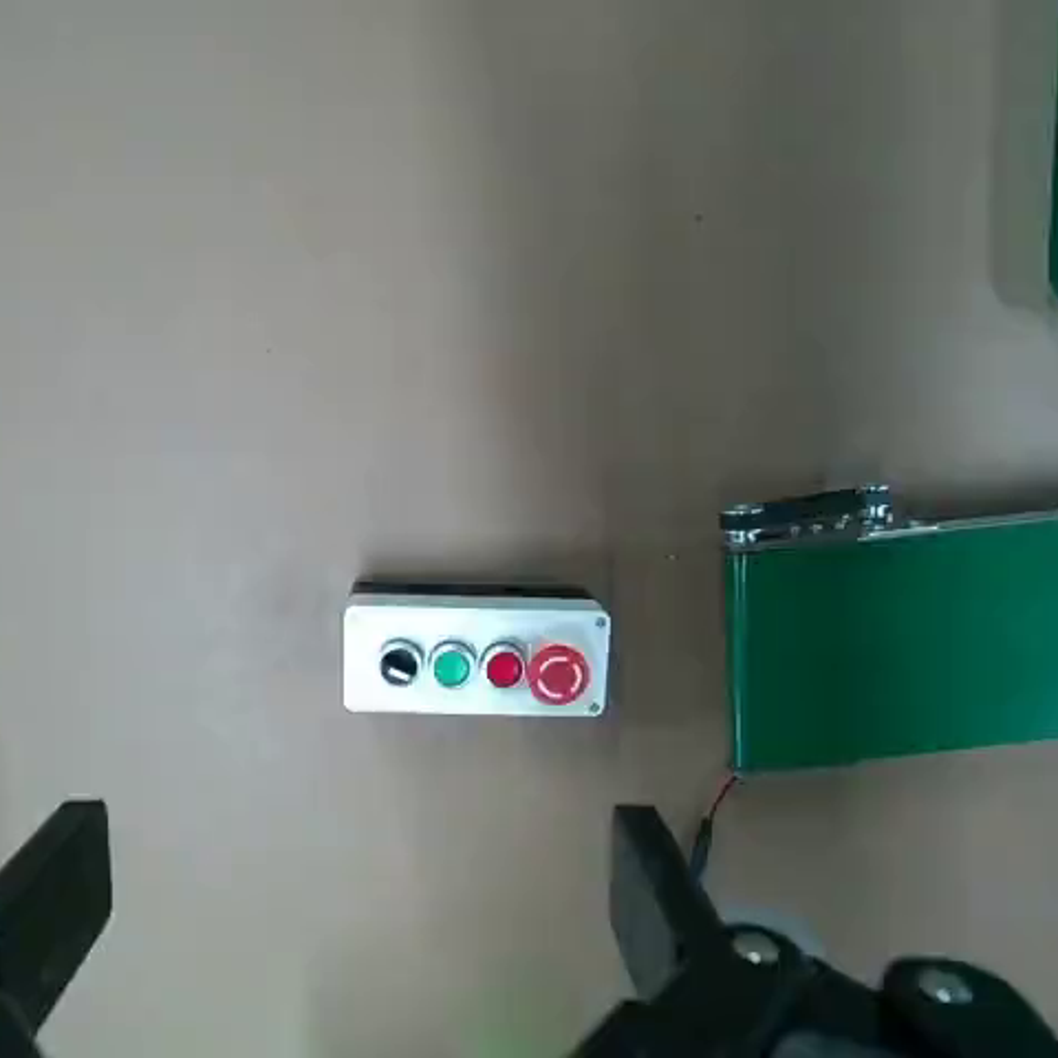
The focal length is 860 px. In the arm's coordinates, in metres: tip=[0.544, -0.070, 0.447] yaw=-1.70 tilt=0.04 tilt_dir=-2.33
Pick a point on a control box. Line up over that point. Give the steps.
Control box: pixel (474, 655)
Going straight down, the gripper lands at: (387, 516)
Offset right in the picture ≈ 0.055 m
Offset up in the picture ≈ -0.082 m
Picture right, in the arm's axes = (cos(yaw), sin(yaw)) = (cos(-1.70), sin(-1.70)) = (-0.129, -0.992)
Picture up, in the arm's axes = (-sin(yaw), cos(yaw)) = (0.992, -0.129)
Move = offset right × picture right + offset up × picture up = 0.055 × (-0.129, -0.992) + (-0.082) × (0.992, -0.129) = (-0.088, -0.044) m
Target = tip + move = (0.544, -0.070) + (-0.088, -0.044) = (0.456, -0.114) m
Distance to move = √((-0.088)² + (-0.044)²) = 0.098 m
Lined up already (within 0.02 m)? 0.098 ≥ 0.02, so no
